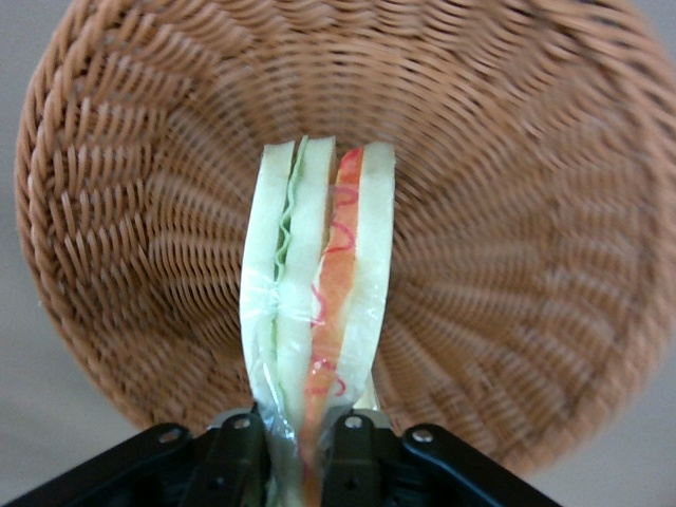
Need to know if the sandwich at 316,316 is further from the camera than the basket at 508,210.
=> no
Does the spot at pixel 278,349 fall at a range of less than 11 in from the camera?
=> yes
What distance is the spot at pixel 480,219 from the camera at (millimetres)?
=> 208 mm, roughly.
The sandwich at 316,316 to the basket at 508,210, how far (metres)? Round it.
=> Estimated: 0.13 m.
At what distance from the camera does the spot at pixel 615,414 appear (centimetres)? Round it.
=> I'd say 19 cm.
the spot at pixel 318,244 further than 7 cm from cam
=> yes
